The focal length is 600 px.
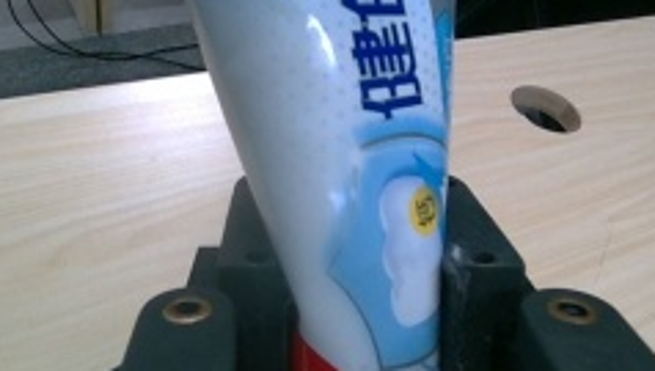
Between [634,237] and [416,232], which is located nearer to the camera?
[416,232]

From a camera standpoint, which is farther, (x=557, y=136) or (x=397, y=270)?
(x=557, y=136)

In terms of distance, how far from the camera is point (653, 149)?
0.41m

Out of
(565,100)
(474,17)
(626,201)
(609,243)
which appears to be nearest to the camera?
(609,243)

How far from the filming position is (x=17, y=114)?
0.983 feet

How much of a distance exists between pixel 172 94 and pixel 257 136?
0.27m

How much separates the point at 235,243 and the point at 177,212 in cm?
20.3

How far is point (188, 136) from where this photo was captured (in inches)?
12.45

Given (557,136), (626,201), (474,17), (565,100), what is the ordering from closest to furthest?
(626,201), (557,136), (565,100), (474,17)

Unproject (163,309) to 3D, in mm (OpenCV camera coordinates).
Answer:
(-20, 15, 72)

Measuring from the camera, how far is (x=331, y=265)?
0.08 metres

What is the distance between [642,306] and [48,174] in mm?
298

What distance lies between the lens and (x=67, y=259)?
0.25m

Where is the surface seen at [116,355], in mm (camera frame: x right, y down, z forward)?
(-81, 66, 225)

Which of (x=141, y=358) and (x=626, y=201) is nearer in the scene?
(x=141, y=358)

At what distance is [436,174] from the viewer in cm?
8.3

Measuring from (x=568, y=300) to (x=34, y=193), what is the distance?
25.3 cm

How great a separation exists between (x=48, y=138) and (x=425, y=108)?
262 millimetres

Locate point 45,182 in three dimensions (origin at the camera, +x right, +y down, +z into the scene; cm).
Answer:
(-13.4, -0.1, 27.4)

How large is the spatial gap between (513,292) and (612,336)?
0.043 ft

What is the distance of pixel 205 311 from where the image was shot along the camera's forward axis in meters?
0.07

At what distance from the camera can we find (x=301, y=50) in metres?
0.07

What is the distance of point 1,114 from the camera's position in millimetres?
297
